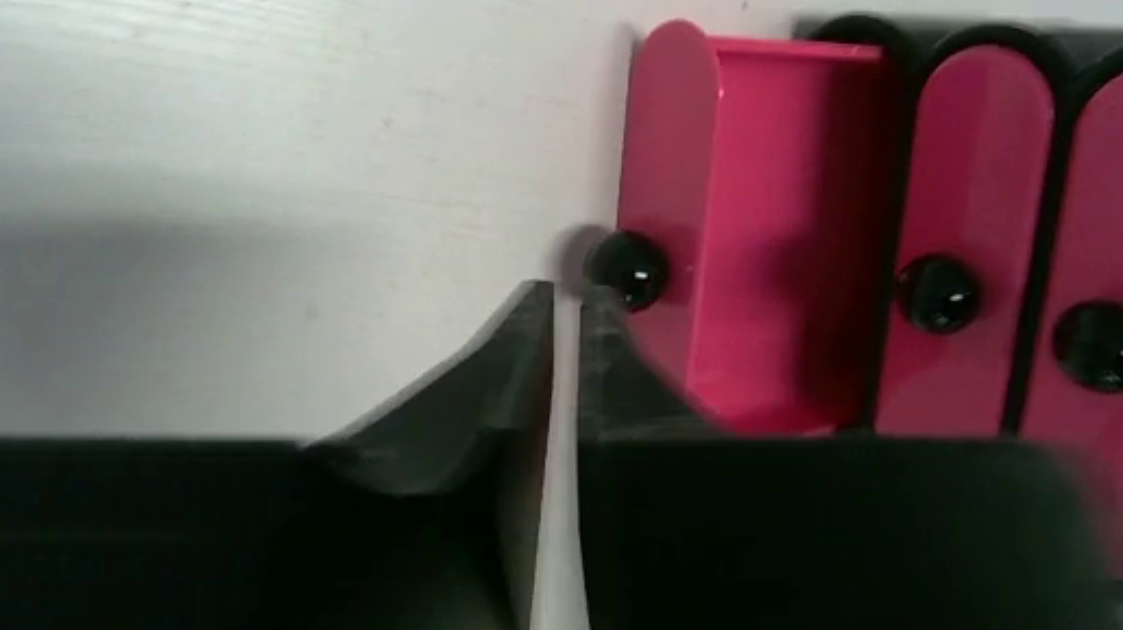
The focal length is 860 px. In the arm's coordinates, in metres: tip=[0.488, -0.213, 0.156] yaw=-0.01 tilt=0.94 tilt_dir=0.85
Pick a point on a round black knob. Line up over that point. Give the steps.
Round black knob: pixel (1102, 343)
Where the gripper would land: (276, 185)
Gap right in the image: about 0.209 m
Gap up in the image: about -0.057 m
Image right, in the arm's axes = (cos(yaw), sin(yaw)) = (cos(-0.01), sin(-0.01)) = (1.000, -0.010)
Image up, in the arm's axes = (-sin(yaw), cos(yaw)) = (0.010, 1.000)
Move = gap right * image right + gap up * image up = 0.209 * (1.000, -0.010) + (-0.057) * (0.010, 1.000) = (0.208, -0.059) m
Target = tip + move = (0.488, -0.213) + (0.208, -0.059) = (0.696, -0.272) m
Length of the move = sqrt(0.208^2 + (-0.059)^2) = 0.216 m
Lined up already (within 0.02 m)? 0.216 >= 0.02, so no
